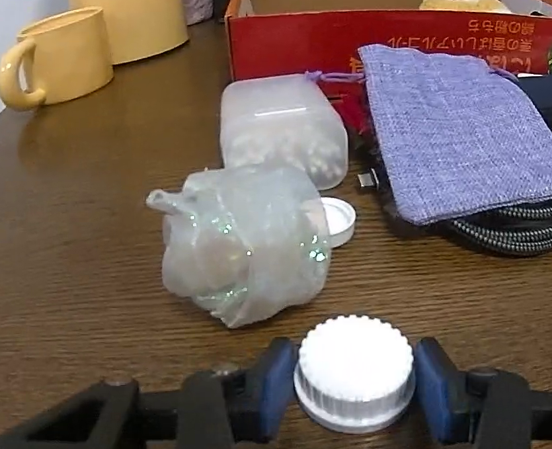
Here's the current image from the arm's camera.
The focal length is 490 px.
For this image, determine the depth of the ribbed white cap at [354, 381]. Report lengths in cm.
It's 13.1cm away.
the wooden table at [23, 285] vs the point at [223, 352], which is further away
The wooden table at [23, 285] lies farther out.
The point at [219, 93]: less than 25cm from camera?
no
